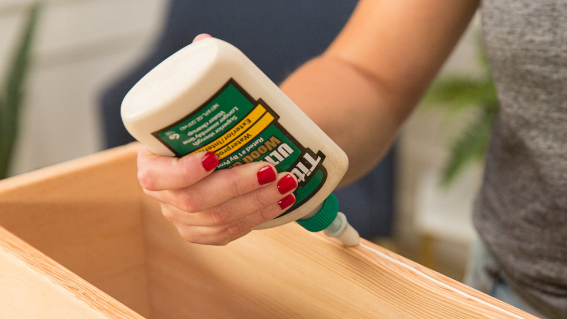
> Which has more distance from the camera: the wood glue bottle seen at (239, 127) or the green applicator nozzle?
The green applicator nozzle is further.
> Would you say the green bottle label sits under 110 cm away from the camera? Answer yes or no.
Yes
> What's the depth of the bottle cap in this frame?
That's 58.3 cm.
> What's the distance from my viewpoint to the surface at (515, 199)?
The surface at (515, 199) sits about 77.6 cm away.
> Could you estimate how far the surface at (188, 291) is from the camera?
Depth: 75.2 cm.
> Range to the surface at (344, 98)?
Approximately 69.0 cm.
> Tell me if the surface at (420, 299) is nearer to the camera than 100 cm. Answer yes or no.
Yes
> How far would I have to move to get from the green bottle label seen at (246, 138) to the green applicator nozzle seen at (331, 222) in a straight line?
I'd say 10.1 cm.
